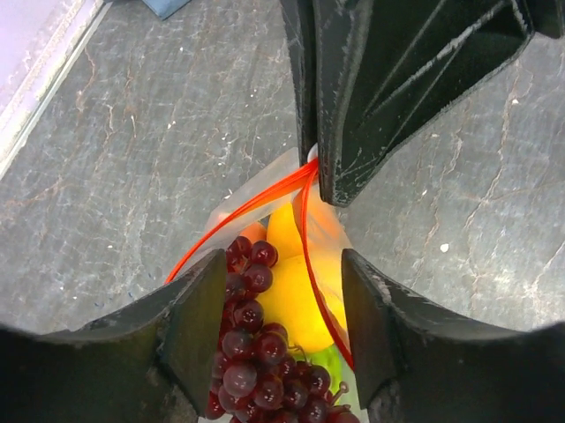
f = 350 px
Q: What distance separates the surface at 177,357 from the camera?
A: 8.2 cm
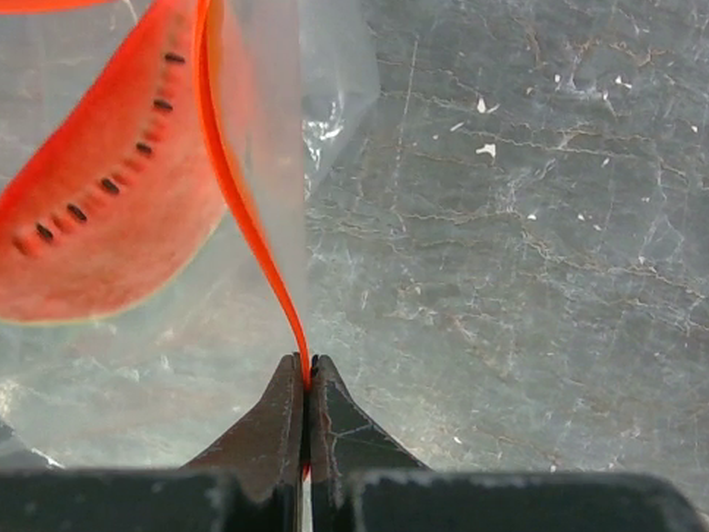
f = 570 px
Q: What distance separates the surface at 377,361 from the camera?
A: 36.5 cm
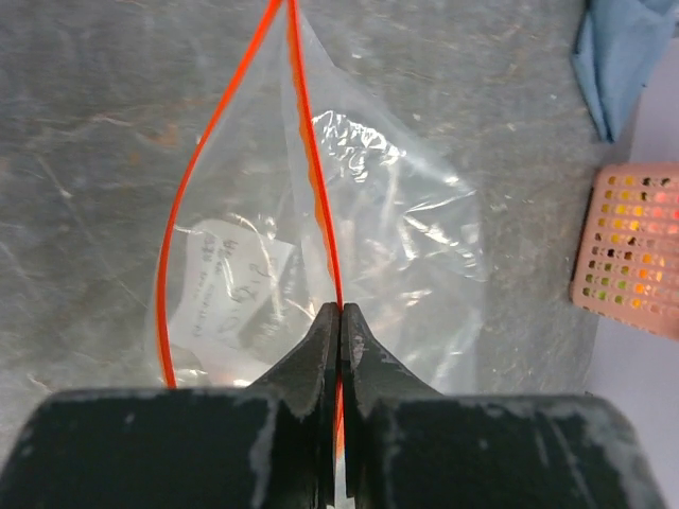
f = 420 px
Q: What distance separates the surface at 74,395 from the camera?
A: 3.4 cm
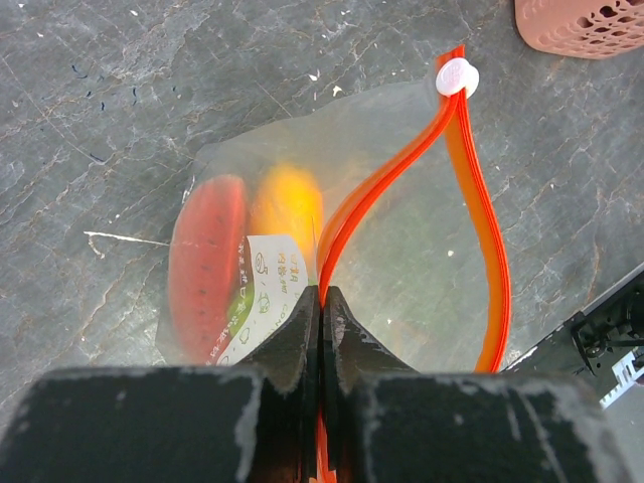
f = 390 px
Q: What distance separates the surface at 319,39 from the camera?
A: 36.9 cm
